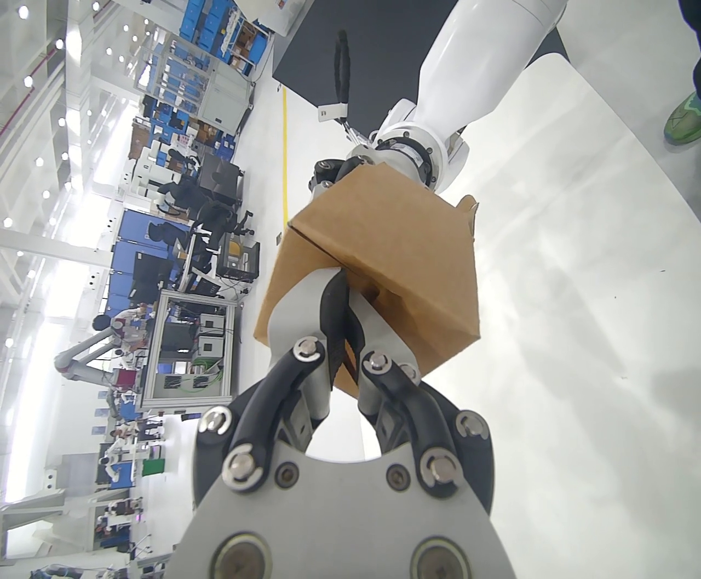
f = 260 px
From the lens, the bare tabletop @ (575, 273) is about thirty-three centimetres away.
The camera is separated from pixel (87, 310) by five hundred eighty-eight centimetres.
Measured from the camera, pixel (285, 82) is eighty-eight centimetres away.
